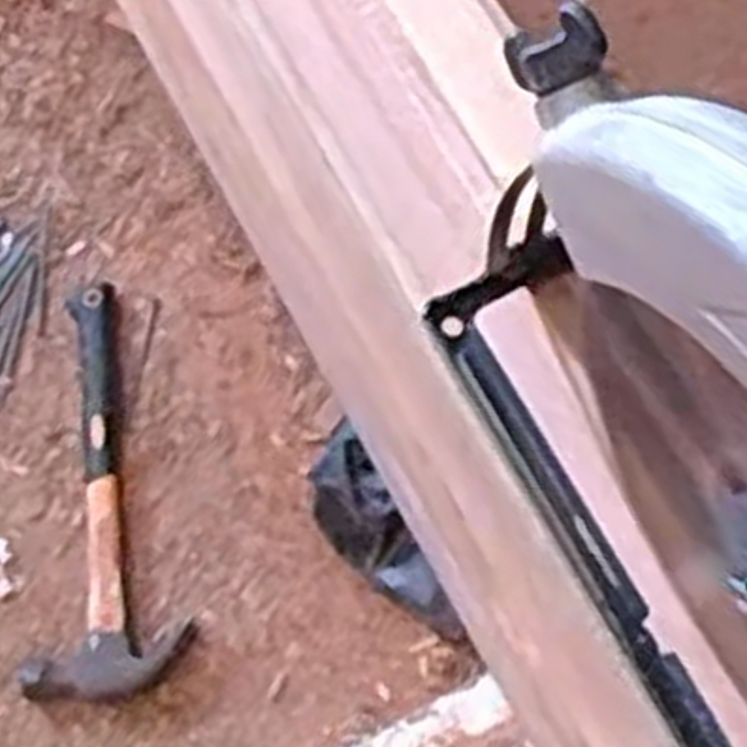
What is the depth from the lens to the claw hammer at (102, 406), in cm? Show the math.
Edges: (107, 281), (48, 701)
Real size across the line of sight ≈ 28.2 cm
Size in the image = √((107 − 48)² + (701 − 281)²) = 424 px
Focal length ≈ 1410 px
Depth = focal length × real size / size in the image = 1410 × 28.2 / 424 = 93.8 cm
